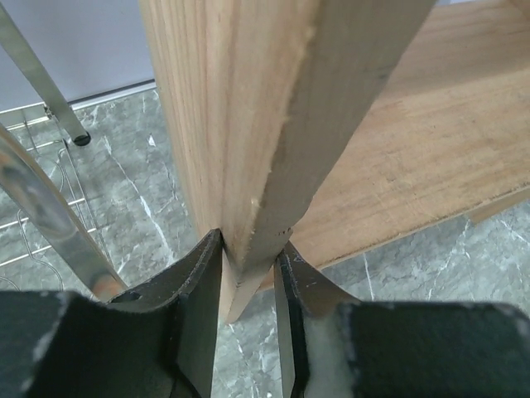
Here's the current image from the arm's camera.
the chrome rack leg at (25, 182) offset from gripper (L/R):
left 12 centimetres
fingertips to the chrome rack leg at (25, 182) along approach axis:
3 centimetres
